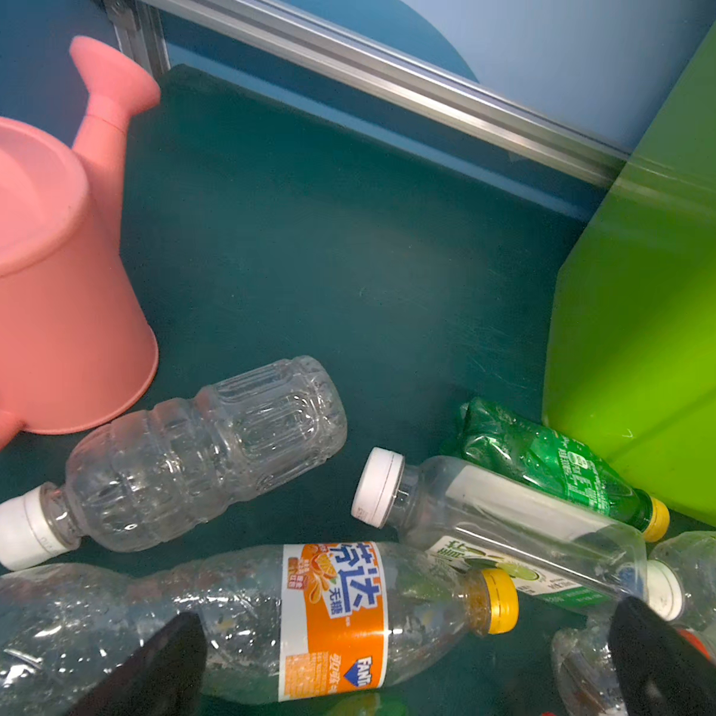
Placing cropped thumbnails of the green bottle seen at [518, 448] and the orange-label bottle seen at [335, 607] side by side in their original left-to-right order, which would be at the right end, the green bottle seen at [518, 448] or the orange-label bottle seen at [335, 607]?
[A] the orange-label bottle
[B] the green bottle
Answer:
B
Passing an item from the spot of the green bottle seen at [518, 448] to the spot of the orange-label bottle seen at [335, 607], which image direction does it move: right or left?
[A] left
[B] right
Answer:
A
